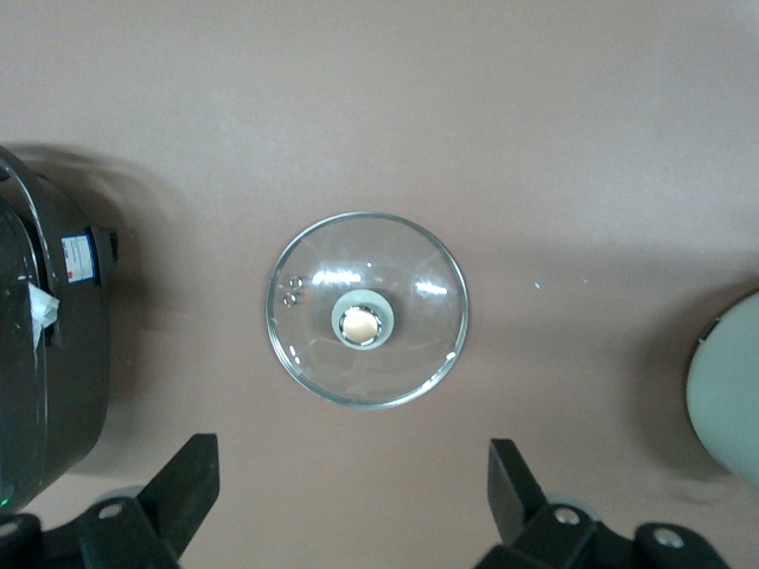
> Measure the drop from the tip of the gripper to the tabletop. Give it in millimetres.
388
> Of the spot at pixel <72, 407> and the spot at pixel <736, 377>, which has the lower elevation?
spot at pixel <736, 377>
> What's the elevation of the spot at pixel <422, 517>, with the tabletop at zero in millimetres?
0
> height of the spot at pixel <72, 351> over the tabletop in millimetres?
118
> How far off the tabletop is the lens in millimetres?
538
